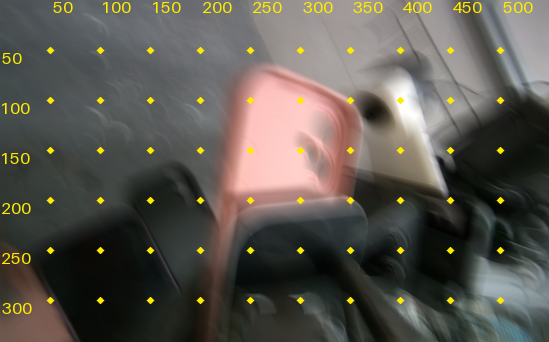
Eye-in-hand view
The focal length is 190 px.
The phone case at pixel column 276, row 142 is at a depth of 75 mm.
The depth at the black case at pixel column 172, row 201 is 237 mm.
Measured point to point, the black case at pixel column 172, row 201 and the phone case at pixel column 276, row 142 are 211 mm apart.
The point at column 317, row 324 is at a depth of 85 mm.
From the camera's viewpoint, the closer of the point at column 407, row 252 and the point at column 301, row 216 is the point at column 301, row 216.
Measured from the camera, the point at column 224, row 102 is 378 mm away.
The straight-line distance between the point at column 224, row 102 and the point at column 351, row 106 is 332 mm.
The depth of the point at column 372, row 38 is 541 mm.
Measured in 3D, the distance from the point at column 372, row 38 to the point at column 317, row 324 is 657 mm.
